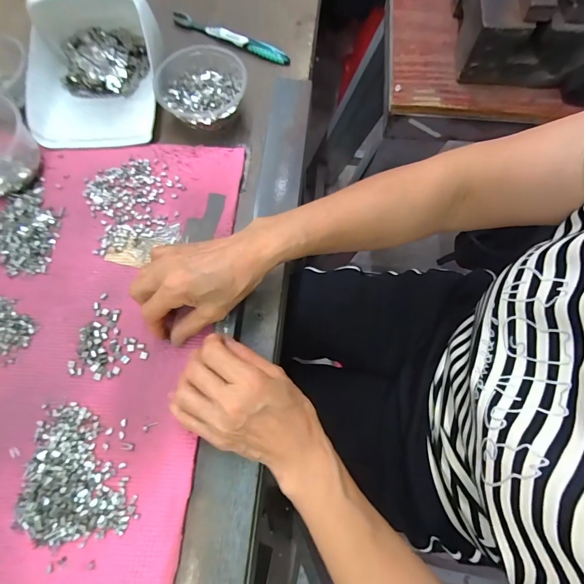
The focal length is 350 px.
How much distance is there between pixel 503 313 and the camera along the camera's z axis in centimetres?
26.9

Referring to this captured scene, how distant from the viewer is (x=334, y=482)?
26.6cm

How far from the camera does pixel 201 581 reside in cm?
29.4

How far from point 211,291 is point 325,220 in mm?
119

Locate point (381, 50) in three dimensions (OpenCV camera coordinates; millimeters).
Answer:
(177, -479, 687)

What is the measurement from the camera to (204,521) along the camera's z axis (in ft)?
1.01

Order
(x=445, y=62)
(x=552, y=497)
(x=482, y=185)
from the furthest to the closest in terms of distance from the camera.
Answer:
1. (x=445, y=62)
2. (x=482, y=185)
3. (x=552, y=497)

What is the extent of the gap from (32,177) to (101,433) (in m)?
0.30

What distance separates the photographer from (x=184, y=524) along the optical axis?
0.997ft

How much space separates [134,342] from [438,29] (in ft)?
2.08

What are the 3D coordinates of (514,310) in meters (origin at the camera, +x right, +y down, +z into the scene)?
(0.167, 0.014, 0.260)

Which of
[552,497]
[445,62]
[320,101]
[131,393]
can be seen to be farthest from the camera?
[320,101]

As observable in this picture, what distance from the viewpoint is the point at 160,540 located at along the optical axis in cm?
29.6

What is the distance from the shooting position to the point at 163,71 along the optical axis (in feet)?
1.36

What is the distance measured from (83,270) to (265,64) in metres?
0.36

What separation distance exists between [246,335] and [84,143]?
0.31 meters

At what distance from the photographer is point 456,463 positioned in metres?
0.33

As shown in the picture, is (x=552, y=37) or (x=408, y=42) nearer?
(x=552, y=37)

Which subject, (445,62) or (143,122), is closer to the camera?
(143,122)

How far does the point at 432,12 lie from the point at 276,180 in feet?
1.38

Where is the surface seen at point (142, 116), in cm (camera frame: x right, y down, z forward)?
(-18.6, -21.8, 42.9)

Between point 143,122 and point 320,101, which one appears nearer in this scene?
point 143,122

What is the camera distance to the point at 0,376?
0.34 metres
